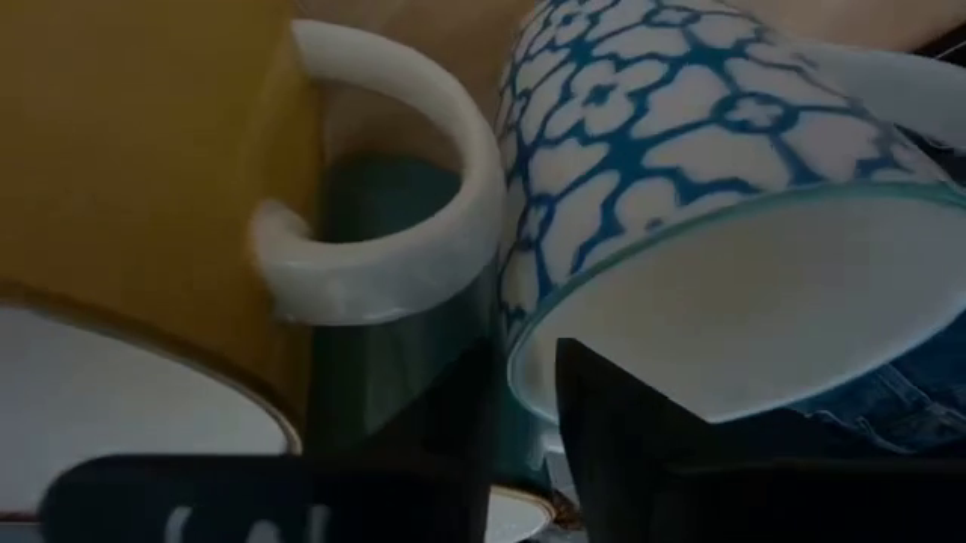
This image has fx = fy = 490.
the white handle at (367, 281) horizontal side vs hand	left
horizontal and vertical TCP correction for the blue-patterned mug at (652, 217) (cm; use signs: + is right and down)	[2, -4]
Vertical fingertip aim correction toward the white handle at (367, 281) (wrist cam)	up
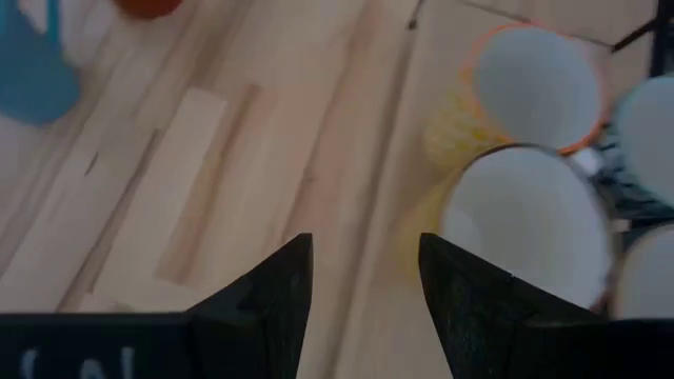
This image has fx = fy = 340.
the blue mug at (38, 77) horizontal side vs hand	left
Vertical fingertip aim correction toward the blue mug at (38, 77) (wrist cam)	up
